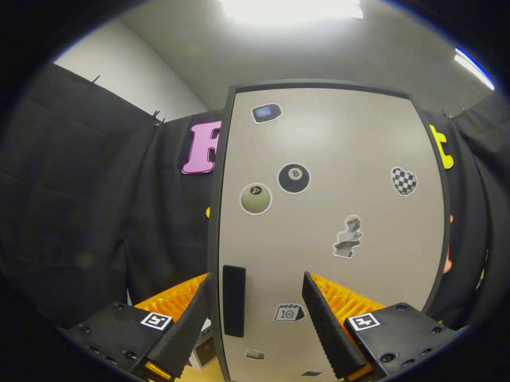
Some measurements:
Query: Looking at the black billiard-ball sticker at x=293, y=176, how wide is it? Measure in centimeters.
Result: roughly 4.5 centimeters
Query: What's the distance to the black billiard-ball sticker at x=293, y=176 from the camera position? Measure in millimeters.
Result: roughly 254 millimeters
